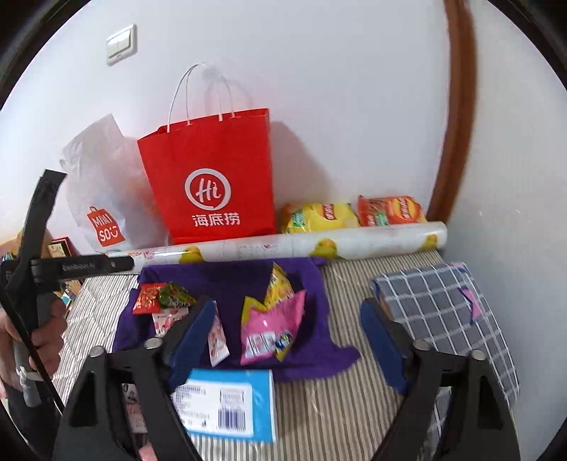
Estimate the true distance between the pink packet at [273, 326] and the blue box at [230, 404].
114 mm

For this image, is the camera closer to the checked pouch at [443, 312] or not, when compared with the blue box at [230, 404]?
No

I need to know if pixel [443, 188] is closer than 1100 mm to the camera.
Yes

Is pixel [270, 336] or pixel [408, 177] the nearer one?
Pixel [270, 336]

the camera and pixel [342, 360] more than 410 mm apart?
No

